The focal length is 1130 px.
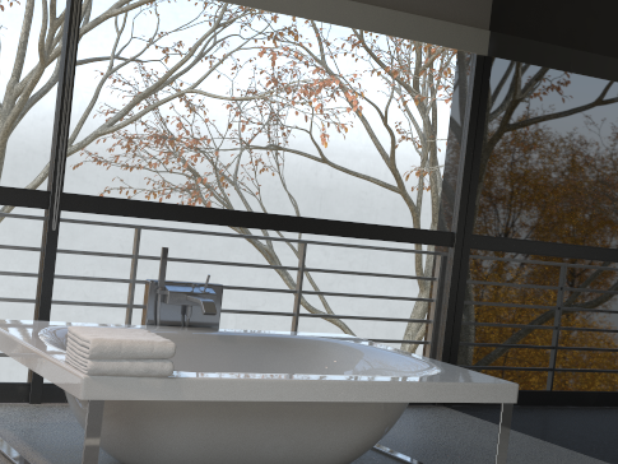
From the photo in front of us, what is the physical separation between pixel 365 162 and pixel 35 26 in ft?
8.89

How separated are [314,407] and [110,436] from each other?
820 mm

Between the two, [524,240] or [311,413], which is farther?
[524,240]

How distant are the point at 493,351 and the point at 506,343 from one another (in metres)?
0.12

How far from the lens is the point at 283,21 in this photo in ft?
27.1

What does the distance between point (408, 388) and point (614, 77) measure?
8.08ft

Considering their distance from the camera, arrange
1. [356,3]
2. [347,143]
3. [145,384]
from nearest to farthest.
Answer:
[145,384] < [356,3] < [347,143]

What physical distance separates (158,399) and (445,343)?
337 cm

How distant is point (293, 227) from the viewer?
641 centimetres

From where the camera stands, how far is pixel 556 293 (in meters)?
6.32

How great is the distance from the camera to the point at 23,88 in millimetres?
18135

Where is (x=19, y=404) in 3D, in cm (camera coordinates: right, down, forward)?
(-145, 87, 562)

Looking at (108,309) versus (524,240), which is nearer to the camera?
(524,240)

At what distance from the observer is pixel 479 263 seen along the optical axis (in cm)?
689

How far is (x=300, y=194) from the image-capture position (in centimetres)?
816

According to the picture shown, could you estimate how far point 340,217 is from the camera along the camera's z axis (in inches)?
329

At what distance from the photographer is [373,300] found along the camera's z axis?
8.63 m

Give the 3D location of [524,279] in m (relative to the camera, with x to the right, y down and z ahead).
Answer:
(1.23, 0.27, 6.55)

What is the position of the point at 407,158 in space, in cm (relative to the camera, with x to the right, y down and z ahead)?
(76, -57, 883)

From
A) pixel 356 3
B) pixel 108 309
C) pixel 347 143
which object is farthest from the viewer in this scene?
pixel 347 143

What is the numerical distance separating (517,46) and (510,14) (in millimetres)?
222

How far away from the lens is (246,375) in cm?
421

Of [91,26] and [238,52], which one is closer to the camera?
[238,52]
